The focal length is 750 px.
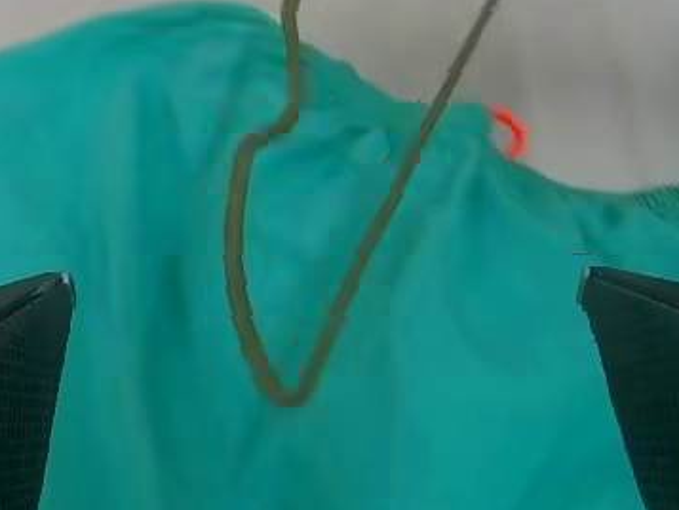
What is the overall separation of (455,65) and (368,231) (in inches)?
6.25

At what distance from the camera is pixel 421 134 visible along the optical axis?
0.972 ft

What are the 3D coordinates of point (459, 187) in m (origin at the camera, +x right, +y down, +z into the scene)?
(0.043, -0.025, 0.281)

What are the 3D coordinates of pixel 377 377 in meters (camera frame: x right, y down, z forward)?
(0.011, 0.038, 0.236)

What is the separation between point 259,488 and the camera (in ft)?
0.69

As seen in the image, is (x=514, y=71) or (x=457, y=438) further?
(x=514, y=71)

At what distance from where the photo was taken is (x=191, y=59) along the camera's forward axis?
0.31 metres

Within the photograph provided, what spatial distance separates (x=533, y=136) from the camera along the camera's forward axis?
36.3 centimetres

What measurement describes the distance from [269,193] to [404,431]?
9.9 cm

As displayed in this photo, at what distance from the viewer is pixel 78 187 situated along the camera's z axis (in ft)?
0.86

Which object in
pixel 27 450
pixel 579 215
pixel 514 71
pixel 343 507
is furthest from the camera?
pixel 514 71

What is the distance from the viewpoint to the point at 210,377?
22.7cm

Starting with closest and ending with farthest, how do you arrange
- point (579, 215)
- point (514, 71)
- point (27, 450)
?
point (27, 450)
point (579, 215)
point (514, 71)

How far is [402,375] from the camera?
23.7 centimetres

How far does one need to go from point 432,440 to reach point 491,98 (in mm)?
205

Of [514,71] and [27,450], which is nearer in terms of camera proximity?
[27,450]

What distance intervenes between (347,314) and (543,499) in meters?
0.08

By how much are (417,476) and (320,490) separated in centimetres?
2.9

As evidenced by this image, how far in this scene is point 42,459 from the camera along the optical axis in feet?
0.29

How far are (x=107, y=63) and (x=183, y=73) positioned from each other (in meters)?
0.03

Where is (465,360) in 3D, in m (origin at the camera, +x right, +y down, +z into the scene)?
(0.039, 0.034, 0.245)

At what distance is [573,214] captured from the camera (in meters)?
0.28
